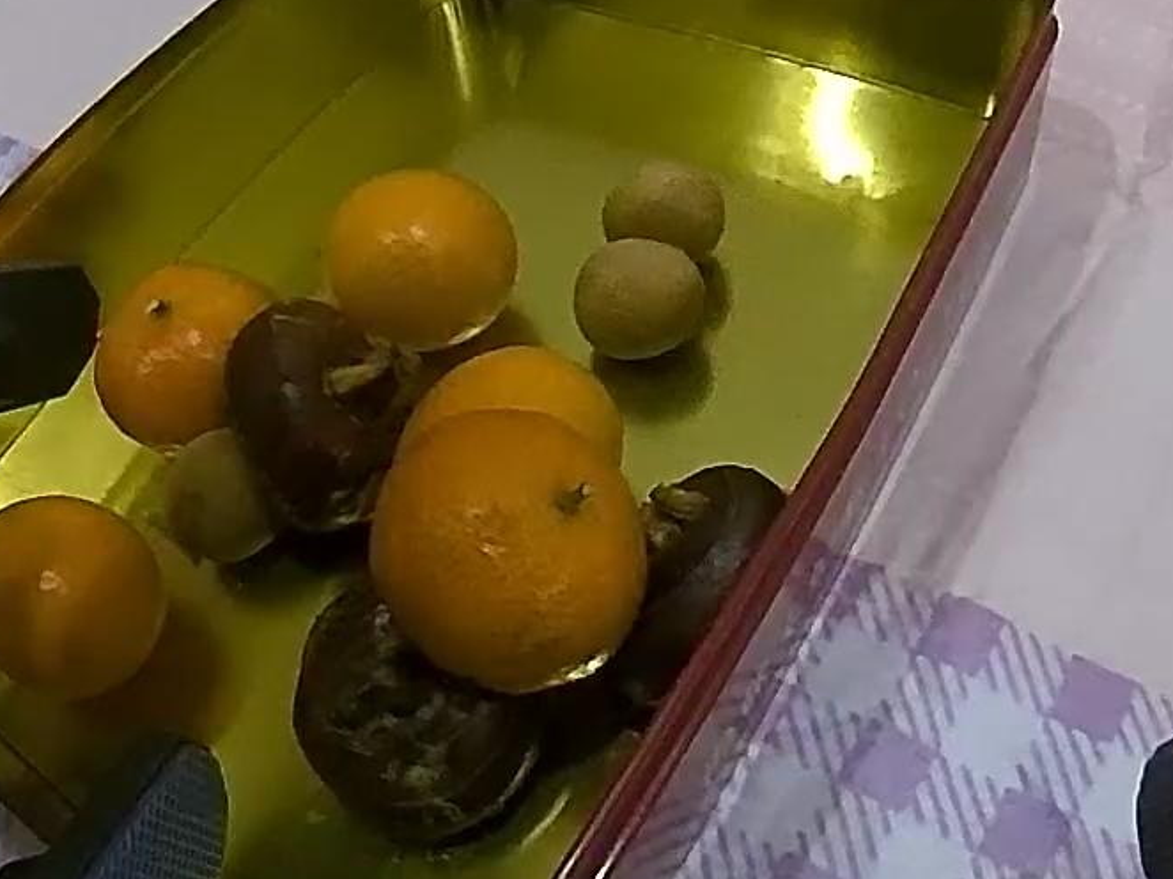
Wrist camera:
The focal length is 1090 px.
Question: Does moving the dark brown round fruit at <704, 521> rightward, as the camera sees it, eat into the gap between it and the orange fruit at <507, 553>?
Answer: No.

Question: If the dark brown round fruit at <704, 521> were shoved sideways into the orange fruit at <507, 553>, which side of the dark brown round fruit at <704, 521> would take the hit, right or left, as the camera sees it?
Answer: Left.

